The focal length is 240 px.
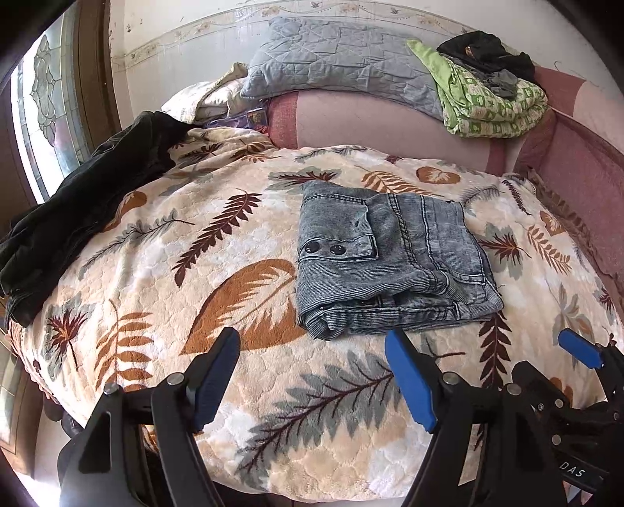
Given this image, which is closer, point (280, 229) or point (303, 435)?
point (303, 435)

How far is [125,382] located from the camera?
160 mm

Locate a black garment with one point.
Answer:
(98, 195)

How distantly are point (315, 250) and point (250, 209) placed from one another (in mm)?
193

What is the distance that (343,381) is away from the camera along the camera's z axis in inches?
7.00

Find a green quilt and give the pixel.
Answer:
[491, 101]

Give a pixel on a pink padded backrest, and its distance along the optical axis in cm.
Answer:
[371, 121], 56.6 cm

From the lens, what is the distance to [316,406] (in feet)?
0.538

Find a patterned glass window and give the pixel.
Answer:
[43, 98]

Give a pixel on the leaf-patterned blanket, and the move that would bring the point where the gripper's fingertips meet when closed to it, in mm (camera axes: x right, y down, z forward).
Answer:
(187,273), offset (-147, -28, 129)

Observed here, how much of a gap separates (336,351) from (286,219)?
0.692 ft

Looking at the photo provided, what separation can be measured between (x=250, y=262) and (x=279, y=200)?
5.76 inches

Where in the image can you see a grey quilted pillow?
[332,59]

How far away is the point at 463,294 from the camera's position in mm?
204

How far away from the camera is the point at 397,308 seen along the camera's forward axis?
0.185m

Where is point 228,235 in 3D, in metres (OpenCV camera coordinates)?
(-0.114, -0.045, 0.315)

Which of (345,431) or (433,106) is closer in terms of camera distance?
(345,431)

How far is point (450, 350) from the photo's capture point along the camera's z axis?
0.191 m

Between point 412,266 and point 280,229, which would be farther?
point 280,229

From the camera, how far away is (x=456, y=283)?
8.20 inches

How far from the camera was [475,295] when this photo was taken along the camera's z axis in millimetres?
199

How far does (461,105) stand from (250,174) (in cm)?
57.0

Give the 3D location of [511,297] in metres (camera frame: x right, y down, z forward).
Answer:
(0.266, 0.038, 0.233)
